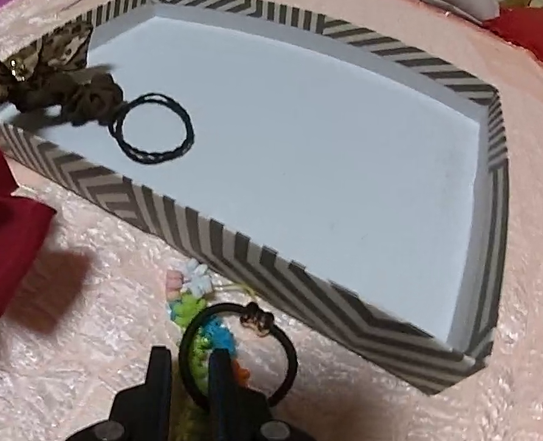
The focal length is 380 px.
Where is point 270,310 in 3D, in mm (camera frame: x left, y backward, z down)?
(0, -148, 36)

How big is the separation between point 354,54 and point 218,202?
7.37 inches

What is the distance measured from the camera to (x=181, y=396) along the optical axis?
120 mm

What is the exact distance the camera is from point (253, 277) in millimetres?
137

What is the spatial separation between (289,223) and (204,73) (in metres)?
0.15

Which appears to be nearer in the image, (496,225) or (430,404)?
(430,404)

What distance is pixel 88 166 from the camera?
0.14 metres

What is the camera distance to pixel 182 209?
12.8 cm

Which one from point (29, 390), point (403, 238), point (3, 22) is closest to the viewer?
point (29, 390)

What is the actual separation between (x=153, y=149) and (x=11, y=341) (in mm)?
127

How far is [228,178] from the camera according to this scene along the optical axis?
18.9 cm

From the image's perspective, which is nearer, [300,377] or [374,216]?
[300,377]

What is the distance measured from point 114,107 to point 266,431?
0.20m

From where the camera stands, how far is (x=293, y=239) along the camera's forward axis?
0.556ft

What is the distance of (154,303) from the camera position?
0.14 meters

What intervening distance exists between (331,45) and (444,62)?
93 millimetres

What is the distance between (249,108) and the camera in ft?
0.75

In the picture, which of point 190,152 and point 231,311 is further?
point 190,152

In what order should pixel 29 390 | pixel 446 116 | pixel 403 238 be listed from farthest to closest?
pixel 446 116 > pixel 403 238 > pixel 29 390

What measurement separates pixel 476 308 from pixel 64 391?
0.550ft

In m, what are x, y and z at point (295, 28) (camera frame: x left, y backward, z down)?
(-0.028, -0.284, -0.161)

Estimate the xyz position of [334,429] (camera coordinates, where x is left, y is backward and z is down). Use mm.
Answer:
(-27, -121, 75)

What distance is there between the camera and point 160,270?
0.503 feet
